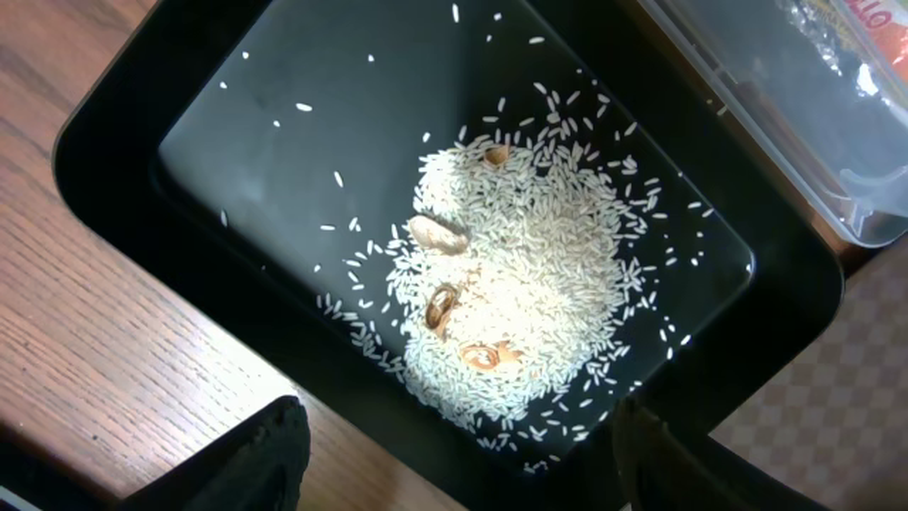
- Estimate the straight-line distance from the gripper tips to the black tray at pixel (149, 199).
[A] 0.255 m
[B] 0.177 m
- B
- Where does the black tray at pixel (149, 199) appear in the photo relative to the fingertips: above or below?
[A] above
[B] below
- A
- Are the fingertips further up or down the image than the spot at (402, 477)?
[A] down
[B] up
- B
